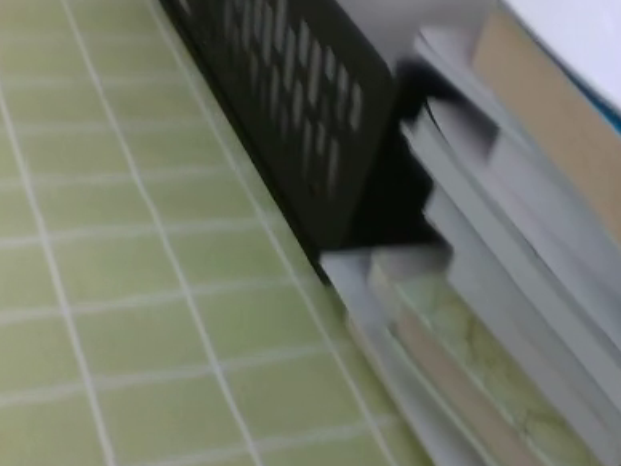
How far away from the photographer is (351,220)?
0.404m

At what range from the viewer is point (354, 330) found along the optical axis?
39.7 centimetres

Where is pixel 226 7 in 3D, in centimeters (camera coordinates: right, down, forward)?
(-4.3, -11.6, 50.9)

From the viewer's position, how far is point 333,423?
0.364 meters

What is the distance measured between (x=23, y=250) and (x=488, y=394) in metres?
0.201

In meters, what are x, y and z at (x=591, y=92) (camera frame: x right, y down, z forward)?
(0.080, -0.040, 0.280)

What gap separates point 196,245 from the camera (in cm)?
42.9

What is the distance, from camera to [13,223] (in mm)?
414

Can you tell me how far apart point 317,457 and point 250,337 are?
0.207 feet

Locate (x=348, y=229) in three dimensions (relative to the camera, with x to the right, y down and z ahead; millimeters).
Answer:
(16, -1, 408)

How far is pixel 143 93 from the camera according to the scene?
1.699 feet

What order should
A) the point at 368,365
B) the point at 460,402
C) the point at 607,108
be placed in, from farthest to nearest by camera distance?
1. the point at 368,365
2. the point at 460,402
3. the point at 607,108

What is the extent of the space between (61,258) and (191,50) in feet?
0.644

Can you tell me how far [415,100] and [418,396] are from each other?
11.0 cm

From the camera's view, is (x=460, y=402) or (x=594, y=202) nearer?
(x=594, y=202)

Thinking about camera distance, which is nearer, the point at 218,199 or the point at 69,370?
the point at 69,370

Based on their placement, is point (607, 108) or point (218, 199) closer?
point (607, 108)

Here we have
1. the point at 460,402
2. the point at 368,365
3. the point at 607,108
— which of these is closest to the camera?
the point at 607,108

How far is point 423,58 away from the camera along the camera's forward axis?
355 millimetres

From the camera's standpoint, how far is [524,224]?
1.014ft

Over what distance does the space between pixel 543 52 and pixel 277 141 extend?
0.624 feet

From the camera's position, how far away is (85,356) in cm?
36.3

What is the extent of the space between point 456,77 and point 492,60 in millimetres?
18
